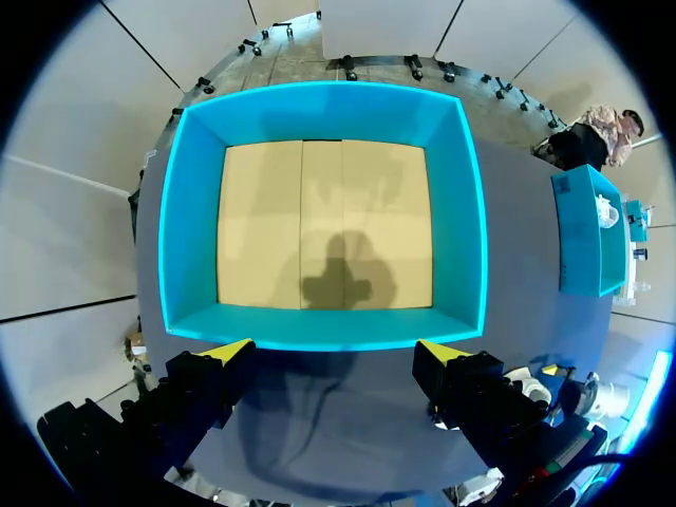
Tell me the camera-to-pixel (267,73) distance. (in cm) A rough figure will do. About 113 centimeters from the camera.
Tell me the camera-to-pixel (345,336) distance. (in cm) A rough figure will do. About 23 centimeters from the camera.
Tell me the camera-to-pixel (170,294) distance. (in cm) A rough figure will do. About 21 centimeters from the camera.
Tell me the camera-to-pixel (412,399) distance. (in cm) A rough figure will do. About 35 centimeters from the camera.
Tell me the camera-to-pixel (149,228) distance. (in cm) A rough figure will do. About 34 centimeters from the camera.
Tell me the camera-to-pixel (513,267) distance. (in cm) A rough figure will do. About 35 centimeters from the camera.
